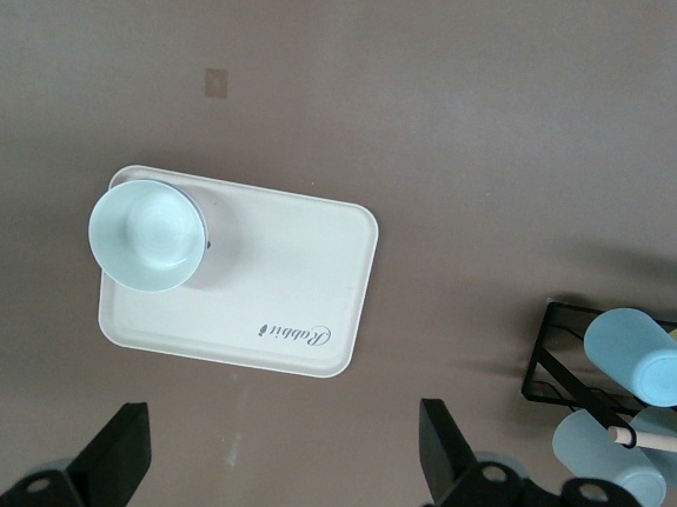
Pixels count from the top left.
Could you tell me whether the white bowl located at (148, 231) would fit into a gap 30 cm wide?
Yes
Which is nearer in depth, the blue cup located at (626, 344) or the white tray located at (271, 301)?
blue cup
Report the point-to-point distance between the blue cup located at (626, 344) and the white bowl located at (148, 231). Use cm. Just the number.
50.6
